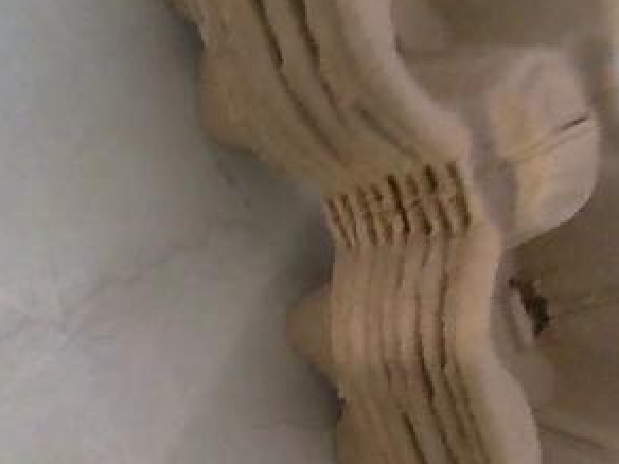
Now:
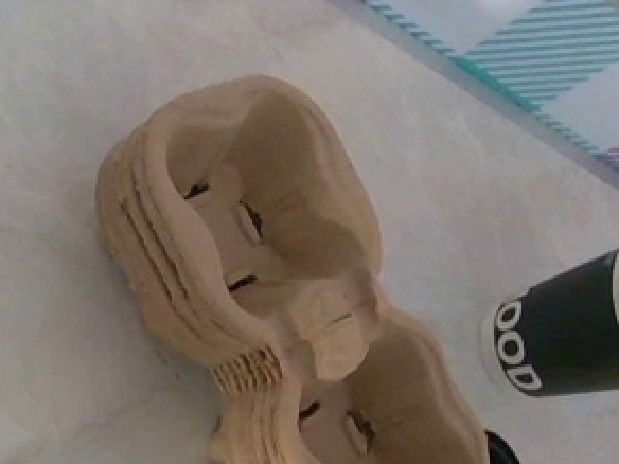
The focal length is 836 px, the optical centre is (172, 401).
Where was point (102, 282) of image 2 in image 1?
[139, 36]
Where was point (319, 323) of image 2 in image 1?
[537, 128]
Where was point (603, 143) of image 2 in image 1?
out of view
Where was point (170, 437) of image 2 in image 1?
[233, 304]
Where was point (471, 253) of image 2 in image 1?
out of view
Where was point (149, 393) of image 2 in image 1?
[205, 231]
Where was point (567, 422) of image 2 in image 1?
out of view
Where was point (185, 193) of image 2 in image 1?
out of view
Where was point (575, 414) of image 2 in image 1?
out of view
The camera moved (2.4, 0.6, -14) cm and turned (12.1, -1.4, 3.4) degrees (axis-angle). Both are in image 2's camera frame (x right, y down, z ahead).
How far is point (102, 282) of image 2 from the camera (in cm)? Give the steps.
Match in image 1: (139, 36)
Lens distortion: small
Without the rotation = (139, 36) rotated by (-12.1, 1.4, -3.4) degrees = (146, 233)
Shift in y = 233 - 282 = -49 px
Pixels from centre = 233 - 401 = -168 px
Depth = (focal length · move down - pixels from centre · move ahead) / shift = (836 · 0.6 - (-168) · (-14)) / (-49) = (501.6 - 2352) / (-49) = -1850.4 / (-49) = 37.8 cm
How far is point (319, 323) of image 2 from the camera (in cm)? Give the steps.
Match in image 1: (537, 128)
Lens distortion: small
Without the rotation = (537, 128) rotated by (-12.1, 1.4, -3.4) degrees = (533, 291)
Shift in x = 533 - 319 = 214 px
Pixels from centre = 533 - 172 = 361 px
Depth = (focal length · move right - pixels from centre · move ahead) / shift = (836 · 2.4 - 361 · (-14)) / 214 = (2006.4 - (-5054)) / 214 = 7060.4 / 214 = 33.0 cm
